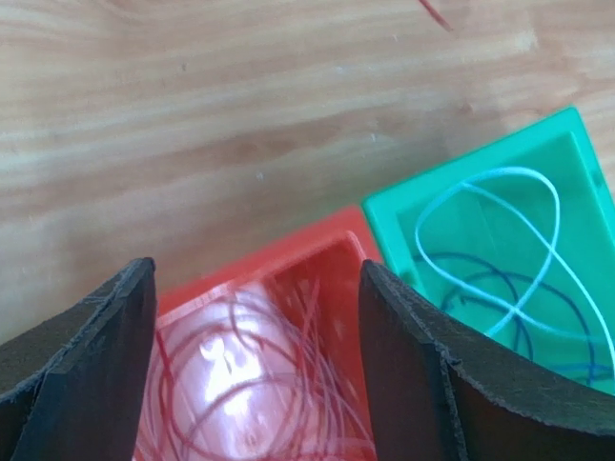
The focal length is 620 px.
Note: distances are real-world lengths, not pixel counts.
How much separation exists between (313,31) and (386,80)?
0.049m

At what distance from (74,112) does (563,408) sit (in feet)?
0.837

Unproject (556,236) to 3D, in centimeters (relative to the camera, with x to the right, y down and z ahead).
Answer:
(11.9, 0.3, 30.9)

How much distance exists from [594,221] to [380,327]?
0.678ft

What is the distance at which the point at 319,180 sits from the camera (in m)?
0.322

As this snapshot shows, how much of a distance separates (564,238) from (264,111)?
0.527 feet

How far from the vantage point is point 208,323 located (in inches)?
11.44

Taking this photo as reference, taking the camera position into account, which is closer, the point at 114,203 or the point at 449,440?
the point at 449,440

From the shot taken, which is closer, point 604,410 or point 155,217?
point 604,410

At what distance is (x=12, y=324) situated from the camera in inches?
10.20

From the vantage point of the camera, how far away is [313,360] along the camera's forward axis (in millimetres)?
311

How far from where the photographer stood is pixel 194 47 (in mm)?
299

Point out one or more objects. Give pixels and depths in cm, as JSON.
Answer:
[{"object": "red bin", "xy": [271, 410], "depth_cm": 30.1}]

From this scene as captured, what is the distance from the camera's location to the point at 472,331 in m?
0.106

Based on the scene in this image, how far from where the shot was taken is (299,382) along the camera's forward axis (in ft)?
1.009

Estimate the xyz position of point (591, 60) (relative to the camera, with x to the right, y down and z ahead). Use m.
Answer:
(0.180, -0.109, 0.404)

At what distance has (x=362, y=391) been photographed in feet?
1.042
